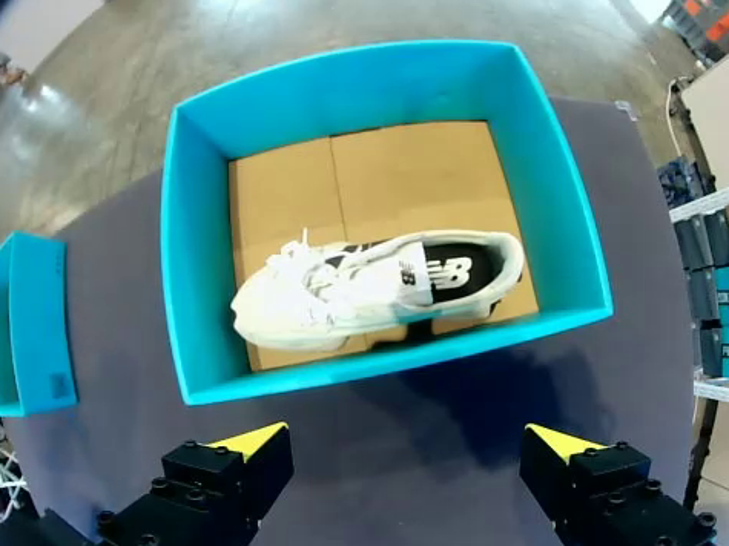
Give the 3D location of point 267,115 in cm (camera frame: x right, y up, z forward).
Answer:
(-11.6, 18.3, 33.3)

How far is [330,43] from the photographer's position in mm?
1380

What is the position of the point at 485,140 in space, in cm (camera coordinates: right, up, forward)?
(15.4, 18.2, 38.5)

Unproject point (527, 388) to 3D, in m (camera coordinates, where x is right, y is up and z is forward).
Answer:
(0.196, -0.138, 0.337)

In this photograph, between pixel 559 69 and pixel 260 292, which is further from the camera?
pixel 559 69

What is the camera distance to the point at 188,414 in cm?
36.3

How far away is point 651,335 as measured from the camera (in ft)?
1.085

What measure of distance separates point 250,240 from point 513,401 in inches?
14.83

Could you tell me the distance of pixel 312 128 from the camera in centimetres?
37.5

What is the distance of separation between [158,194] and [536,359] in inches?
22.86

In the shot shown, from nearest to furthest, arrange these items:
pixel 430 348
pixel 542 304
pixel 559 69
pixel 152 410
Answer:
pixel 430 348 → pixel 542 304 → pixel 152 410 → pixel 559 69

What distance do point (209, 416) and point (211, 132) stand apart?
0.352 m

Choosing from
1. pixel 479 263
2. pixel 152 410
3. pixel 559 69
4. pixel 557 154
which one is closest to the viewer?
pixel 557 154

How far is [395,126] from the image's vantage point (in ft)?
1.293

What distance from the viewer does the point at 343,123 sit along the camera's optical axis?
0.377m

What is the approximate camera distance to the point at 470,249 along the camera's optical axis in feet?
1.018

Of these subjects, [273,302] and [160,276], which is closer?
[273,302]

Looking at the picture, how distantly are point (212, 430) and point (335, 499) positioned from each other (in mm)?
184

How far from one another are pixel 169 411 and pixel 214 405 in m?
0.084

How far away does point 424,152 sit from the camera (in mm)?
387

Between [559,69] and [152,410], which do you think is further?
[559,69]

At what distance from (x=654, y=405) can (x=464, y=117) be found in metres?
0.516

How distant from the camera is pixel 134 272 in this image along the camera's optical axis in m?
0.401
